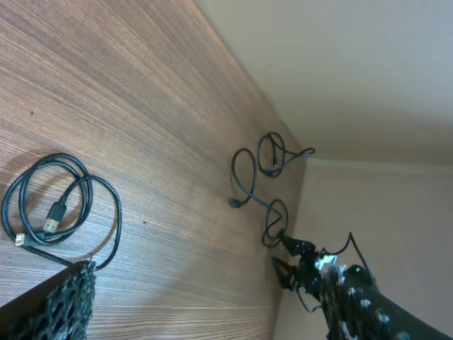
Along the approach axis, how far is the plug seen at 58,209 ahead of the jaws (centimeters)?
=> The plug seen at 58,209 is 20.9 cm ahead.
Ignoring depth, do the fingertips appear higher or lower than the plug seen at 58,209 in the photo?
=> In the photo, the fingertips appear lower than the plug seen at 58,209.
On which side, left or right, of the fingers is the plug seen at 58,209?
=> Left, I think.
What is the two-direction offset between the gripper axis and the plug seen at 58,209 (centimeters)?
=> It's 16.9 cm to the left and 11.2 cm down in the gripper's frame.
